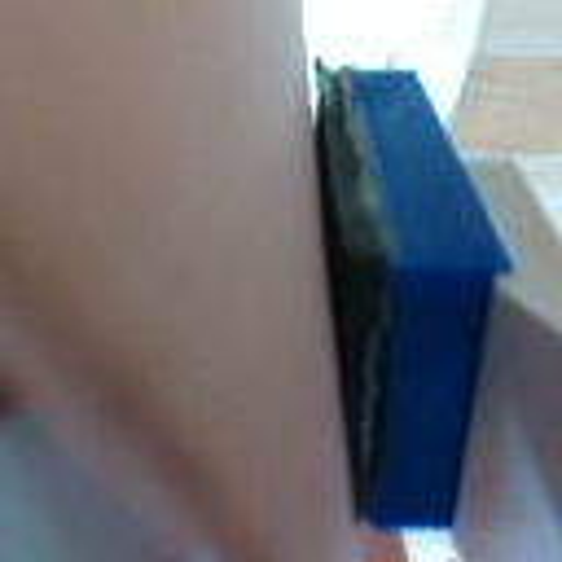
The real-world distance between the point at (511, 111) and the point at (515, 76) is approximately 1.3 cm.
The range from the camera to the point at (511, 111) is 25.2 cm.
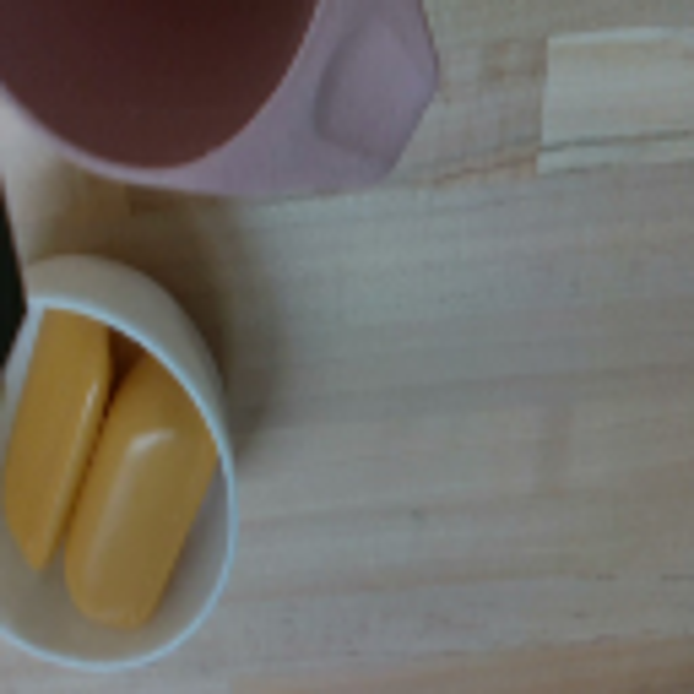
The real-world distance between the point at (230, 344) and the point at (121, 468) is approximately 5.2 cm.
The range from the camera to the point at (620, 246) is 24.9 cm.
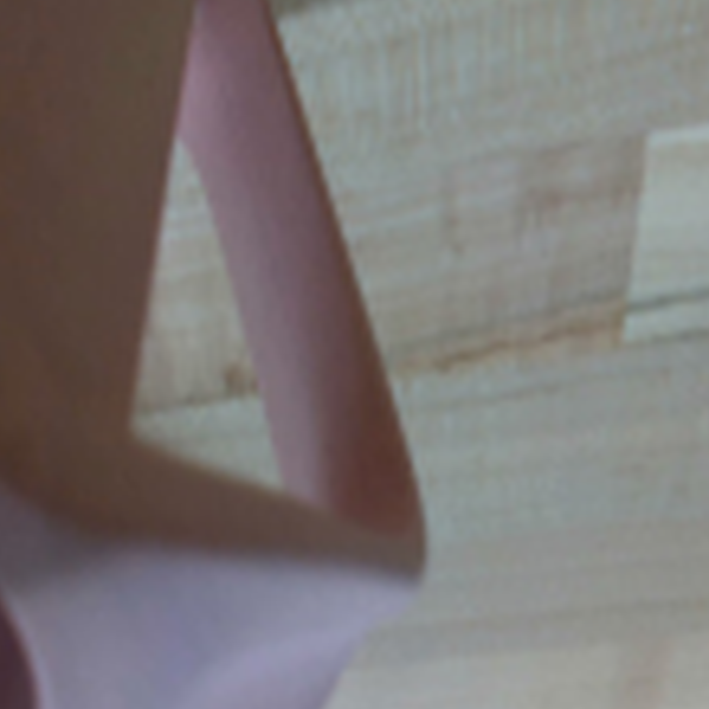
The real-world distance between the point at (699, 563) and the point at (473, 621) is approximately 5.4 cm.
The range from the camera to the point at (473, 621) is 20.0 cm.
